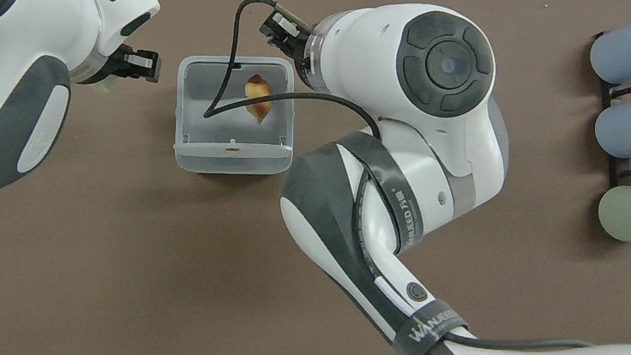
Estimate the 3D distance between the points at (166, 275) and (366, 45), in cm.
54.7
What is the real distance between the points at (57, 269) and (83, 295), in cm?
5.4
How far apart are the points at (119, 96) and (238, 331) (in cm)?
38.7
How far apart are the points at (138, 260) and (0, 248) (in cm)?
19.9
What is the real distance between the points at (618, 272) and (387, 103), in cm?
66.6
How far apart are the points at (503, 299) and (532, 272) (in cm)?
5.9
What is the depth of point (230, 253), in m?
0.854
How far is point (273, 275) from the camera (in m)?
0.851
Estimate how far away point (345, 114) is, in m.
0.884
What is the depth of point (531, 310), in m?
0.850
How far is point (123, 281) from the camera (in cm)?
84.9
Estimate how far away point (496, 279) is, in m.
0.852
